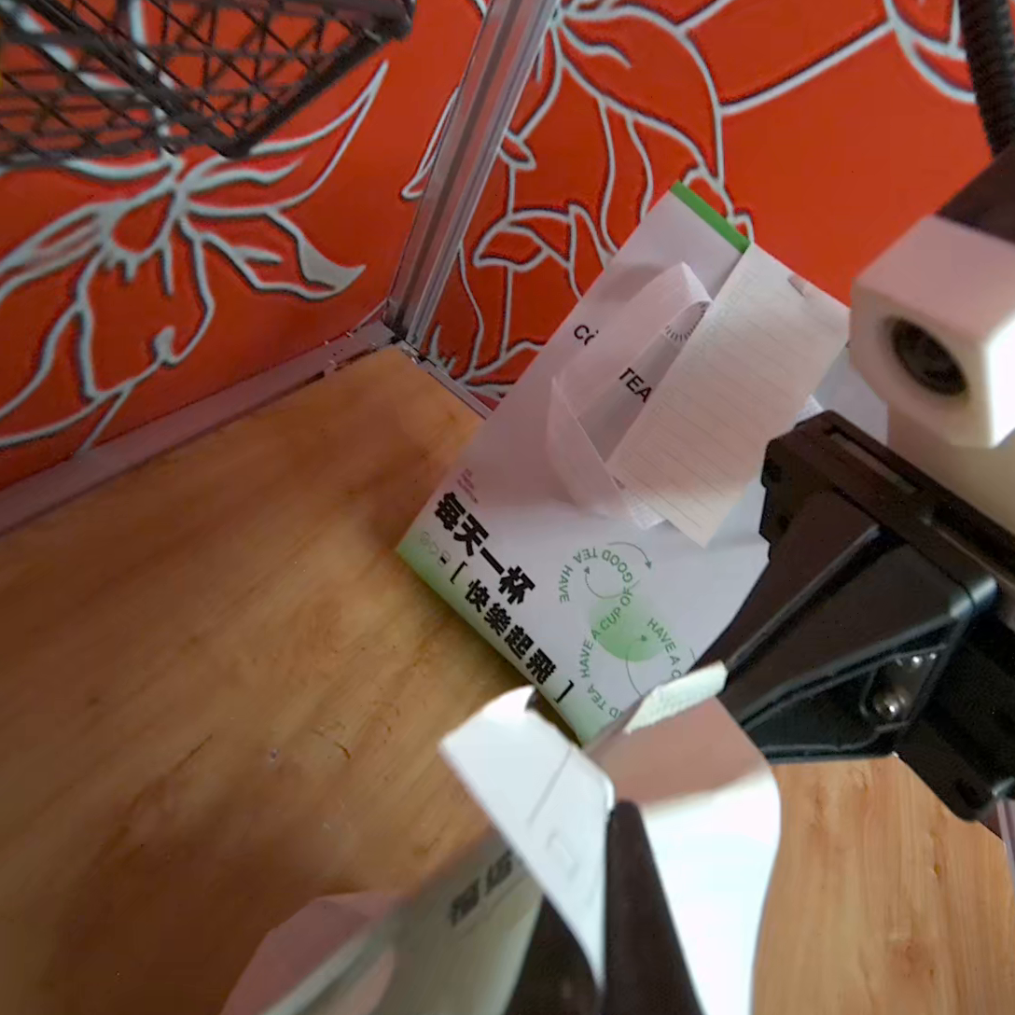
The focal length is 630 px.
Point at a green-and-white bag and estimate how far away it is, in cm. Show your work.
Position in the image: (549, 517)
Edges: (501, 655), (798, 277)
Span in pixels = √((798 − 501)² + (655 − 277)²) = 481 px
Actual span ≈ 26.0 cm
Depth = focal length × actual span / span in pixels = 630 × 26.0 / 481 = 34.1 cm
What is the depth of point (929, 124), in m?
0.43
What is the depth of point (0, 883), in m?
0.24
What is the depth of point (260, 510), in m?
0.40
